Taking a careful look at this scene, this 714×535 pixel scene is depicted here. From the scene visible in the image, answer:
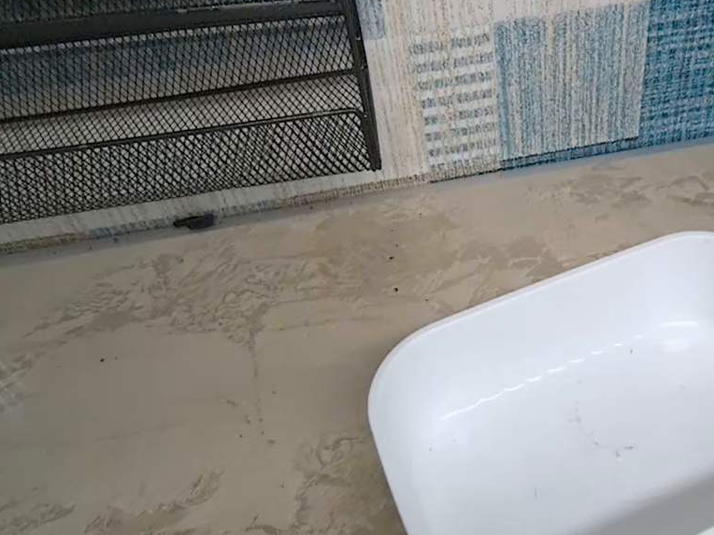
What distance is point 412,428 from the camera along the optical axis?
342mm

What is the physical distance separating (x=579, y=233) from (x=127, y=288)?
0.340 m

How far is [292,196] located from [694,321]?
34.5 cm

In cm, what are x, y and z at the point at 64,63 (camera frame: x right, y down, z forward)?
(-19.8, -13.1, 54.8)

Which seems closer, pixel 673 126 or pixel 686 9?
pixel 686 9

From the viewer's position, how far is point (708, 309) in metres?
0.355

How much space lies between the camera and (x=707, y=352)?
0.348 meters

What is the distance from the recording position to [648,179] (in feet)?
1.602

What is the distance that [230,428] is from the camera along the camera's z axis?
0.405 metres

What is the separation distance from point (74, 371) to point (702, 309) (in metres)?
0.413

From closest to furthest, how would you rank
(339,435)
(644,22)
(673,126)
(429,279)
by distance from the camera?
1. (339,435)
2. (429,279)
3. (644,22)
4. (673,126)

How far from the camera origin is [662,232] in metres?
0.440

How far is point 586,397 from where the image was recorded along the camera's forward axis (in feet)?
1.138

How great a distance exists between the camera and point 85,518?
382 mm

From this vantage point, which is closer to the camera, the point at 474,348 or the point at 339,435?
the point at 474,348

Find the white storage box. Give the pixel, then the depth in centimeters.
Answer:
(633,436), 32.0 centimeters

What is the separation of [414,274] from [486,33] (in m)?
0.193

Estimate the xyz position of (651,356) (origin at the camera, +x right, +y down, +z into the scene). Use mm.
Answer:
(180, 49, 356)
